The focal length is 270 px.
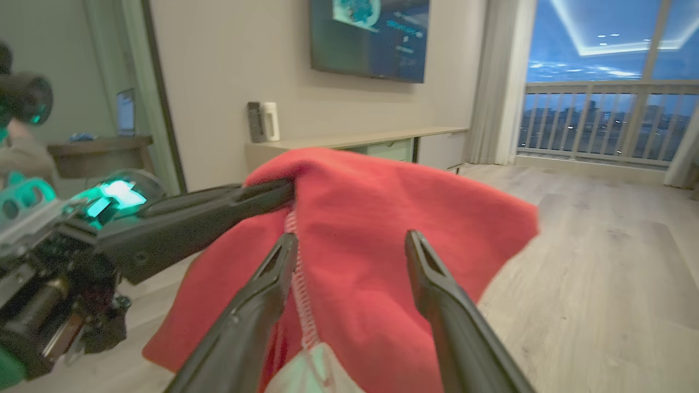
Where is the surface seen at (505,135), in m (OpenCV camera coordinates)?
(1.959, -0.777, 3.387)

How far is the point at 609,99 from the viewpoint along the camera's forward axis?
307.8 cm

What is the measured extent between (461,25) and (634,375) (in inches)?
126.26

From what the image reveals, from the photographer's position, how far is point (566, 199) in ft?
7.23

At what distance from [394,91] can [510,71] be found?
190.3 centimetres

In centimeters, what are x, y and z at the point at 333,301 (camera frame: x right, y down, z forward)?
(-0.7, 5.2, 13.4)

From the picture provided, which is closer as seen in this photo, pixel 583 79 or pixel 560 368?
pixel 560 368

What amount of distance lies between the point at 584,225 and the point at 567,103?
238.5 cm

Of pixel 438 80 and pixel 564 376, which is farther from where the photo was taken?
pixel 438 80

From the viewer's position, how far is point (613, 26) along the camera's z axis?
296.2cm

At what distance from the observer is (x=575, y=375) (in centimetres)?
72.2

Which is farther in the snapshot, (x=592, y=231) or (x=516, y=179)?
(x=516, y=179)

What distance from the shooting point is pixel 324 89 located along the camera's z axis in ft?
5.69

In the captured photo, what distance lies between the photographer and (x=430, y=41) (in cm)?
250.3

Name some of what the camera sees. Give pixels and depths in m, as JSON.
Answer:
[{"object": "low cabinet", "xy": [383, 142], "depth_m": 1.666}, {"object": "clothing", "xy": [383, 207], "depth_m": 0.152}, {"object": "wall screen", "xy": [372, 33], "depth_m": 1.824}]

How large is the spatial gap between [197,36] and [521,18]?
3539mm

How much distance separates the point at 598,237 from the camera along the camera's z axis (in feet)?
5.09

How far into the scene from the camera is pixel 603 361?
0.77m
